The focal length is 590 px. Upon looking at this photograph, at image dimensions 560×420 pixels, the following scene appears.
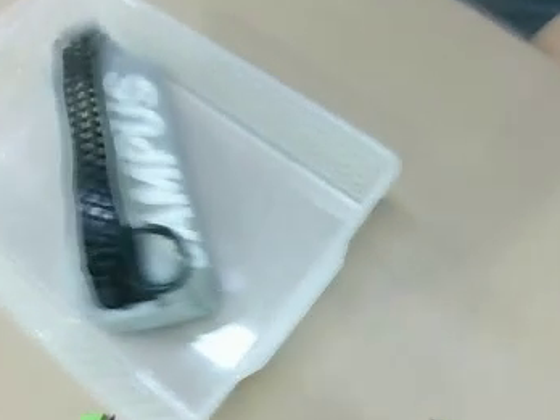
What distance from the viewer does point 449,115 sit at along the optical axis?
1.299ft

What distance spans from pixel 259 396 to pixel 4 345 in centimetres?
18.1

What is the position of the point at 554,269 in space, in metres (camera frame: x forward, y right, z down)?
(0.350, 0.177, 0.035)

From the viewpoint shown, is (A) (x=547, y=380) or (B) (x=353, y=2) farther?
(B) (x=353, y=2)

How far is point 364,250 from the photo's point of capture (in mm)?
376

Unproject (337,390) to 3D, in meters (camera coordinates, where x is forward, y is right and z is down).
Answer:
(0.352, 0.037, 0.111)

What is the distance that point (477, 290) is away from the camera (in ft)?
1.17

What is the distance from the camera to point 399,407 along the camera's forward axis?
341mm

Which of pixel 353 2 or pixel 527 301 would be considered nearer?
pixel 527 301

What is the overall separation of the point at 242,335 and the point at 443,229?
146mm

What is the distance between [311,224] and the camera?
37.7 cm

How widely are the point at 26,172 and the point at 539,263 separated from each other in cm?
35.9

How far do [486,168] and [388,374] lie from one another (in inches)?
5.93

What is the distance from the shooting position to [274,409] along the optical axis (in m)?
0.36

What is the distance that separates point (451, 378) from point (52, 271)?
0.883 ft

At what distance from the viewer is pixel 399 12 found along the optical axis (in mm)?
428

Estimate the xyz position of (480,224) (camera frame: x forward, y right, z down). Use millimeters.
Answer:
(368, 131, 8)

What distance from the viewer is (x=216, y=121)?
0.41 metres

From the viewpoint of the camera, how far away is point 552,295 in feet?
1.13

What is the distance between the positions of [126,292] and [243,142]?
0.14 metres

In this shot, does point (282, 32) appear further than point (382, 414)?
Yes
